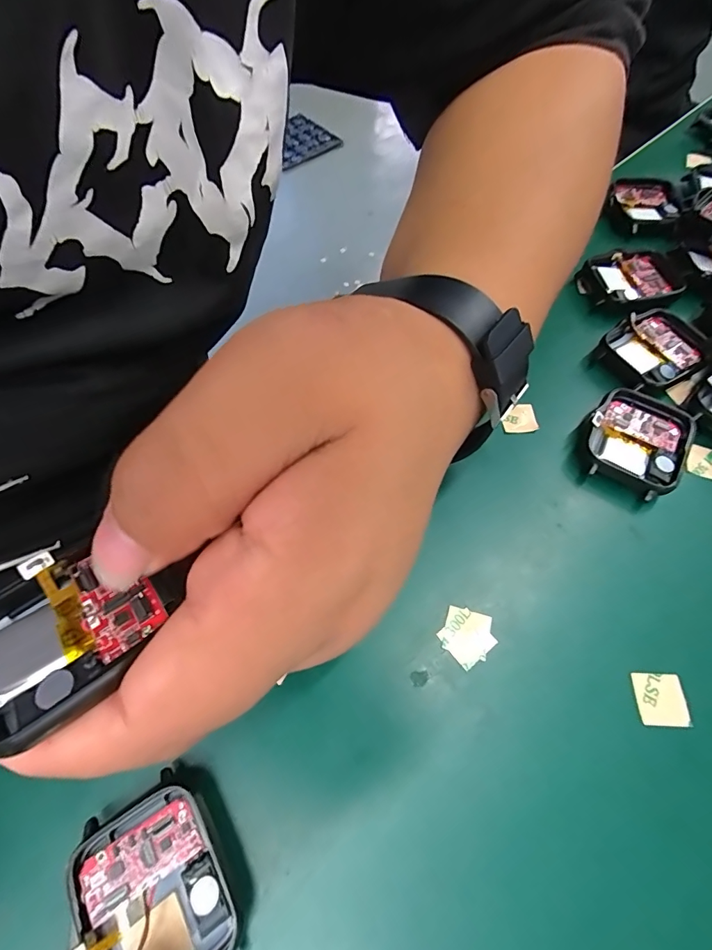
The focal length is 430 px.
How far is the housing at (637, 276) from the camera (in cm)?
22.5
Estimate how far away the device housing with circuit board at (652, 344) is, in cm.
20.4
